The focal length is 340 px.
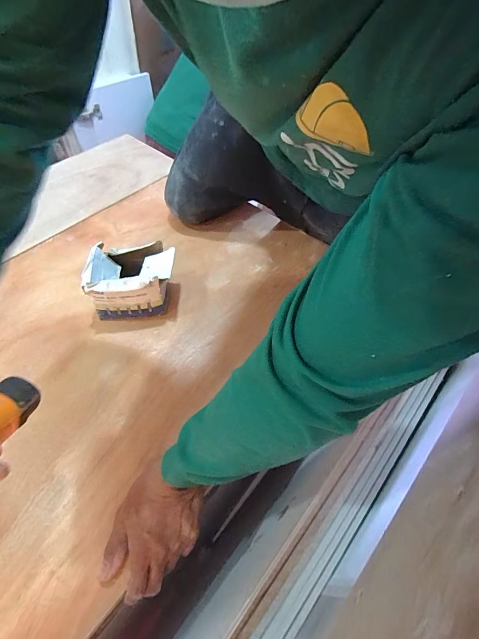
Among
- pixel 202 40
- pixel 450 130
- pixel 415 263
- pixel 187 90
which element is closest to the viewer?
pixel 450 130

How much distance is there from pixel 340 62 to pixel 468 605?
0.805ft

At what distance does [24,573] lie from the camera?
0.410m

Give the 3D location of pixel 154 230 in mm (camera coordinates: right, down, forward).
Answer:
(-197, -207, 784)

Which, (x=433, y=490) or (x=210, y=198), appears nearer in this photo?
(x=433, y=490)

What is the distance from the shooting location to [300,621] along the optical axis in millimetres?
368

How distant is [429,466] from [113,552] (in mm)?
371

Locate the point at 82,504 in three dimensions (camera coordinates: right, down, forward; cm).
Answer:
(-21.1, 24.9, 45.6)

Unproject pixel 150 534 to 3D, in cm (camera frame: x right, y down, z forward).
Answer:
(-10.6, 25.6, 40.4)

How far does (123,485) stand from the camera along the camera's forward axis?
18.62 inches

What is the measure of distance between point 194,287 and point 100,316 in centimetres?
18.4

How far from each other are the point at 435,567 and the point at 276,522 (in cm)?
35.1

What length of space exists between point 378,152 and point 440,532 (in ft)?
0.727

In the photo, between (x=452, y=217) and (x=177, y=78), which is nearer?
(x=452, y=217)

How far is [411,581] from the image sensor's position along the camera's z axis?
0.613 ft

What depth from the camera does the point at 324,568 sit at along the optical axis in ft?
1.305

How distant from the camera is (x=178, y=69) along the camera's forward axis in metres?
1.543

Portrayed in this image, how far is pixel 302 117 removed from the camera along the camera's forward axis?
0.214 m

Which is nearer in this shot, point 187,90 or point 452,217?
point 452,217

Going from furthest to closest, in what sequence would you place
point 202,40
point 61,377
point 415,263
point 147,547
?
point 61,377
point 147,547
point 202,40
point 415,263

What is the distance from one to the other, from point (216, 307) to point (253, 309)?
7.1cm

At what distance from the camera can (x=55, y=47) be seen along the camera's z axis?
26.9 centimetres

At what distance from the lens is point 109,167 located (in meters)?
0.921
